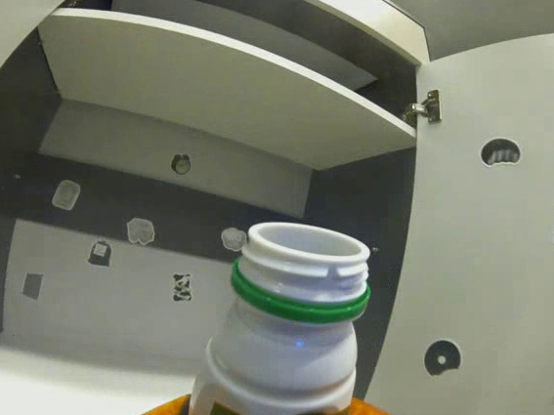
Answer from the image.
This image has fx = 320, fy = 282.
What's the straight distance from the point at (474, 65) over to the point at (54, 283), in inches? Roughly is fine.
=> 28 inches.
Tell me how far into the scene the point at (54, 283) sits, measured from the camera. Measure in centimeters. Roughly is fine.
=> 39 centimeters.
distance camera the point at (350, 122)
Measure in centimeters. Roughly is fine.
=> 40 centimeters.
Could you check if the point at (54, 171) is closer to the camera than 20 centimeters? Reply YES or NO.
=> NO.
